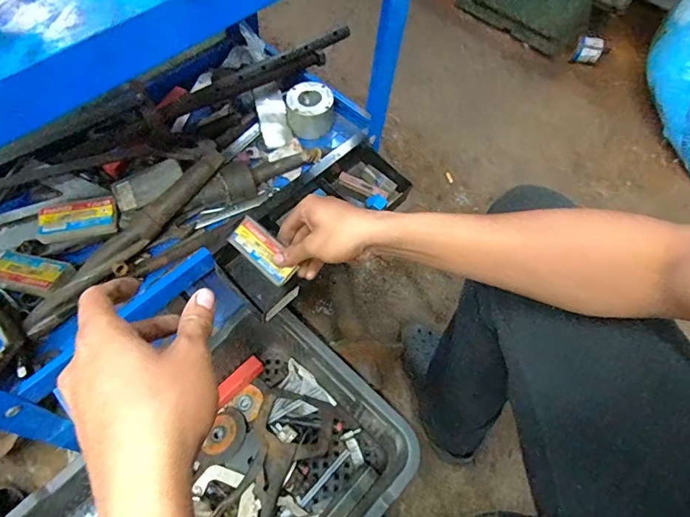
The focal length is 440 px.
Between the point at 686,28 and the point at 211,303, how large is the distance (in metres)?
1.431

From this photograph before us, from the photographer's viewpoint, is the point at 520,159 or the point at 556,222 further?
the point at 520,159

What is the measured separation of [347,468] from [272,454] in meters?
0.140

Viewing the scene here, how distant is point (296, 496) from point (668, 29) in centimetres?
146.9

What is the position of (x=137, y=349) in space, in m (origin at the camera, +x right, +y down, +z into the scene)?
(-0.108, 0.047, 0.220)

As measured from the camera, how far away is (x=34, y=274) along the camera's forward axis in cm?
52.9

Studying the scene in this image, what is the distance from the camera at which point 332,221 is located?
0.438m

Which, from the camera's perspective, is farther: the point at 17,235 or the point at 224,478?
the point at 224,478

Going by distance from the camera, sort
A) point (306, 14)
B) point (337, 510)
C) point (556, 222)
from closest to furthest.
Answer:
point (556, 222)
point (337, 510)
point (306, 14)

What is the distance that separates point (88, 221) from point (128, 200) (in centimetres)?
5.9

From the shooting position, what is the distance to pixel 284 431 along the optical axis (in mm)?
771

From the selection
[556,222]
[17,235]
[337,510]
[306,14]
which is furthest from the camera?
[306,14]

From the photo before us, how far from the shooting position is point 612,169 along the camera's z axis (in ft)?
3.953

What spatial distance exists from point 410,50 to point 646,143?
0.706m

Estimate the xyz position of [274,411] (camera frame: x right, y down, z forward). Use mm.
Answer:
(-132, 284, 801)

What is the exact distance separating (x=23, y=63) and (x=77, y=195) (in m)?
0.375

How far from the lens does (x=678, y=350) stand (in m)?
0.426

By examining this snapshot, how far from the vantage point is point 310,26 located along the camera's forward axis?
59.14 inches

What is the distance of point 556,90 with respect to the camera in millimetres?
1315

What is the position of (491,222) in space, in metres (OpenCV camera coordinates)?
(0.131, -0.032, 0.405)

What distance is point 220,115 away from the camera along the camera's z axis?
680mm

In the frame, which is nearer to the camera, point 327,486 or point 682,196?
point 327,486

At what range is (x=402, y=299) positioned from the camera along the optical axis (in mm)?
984
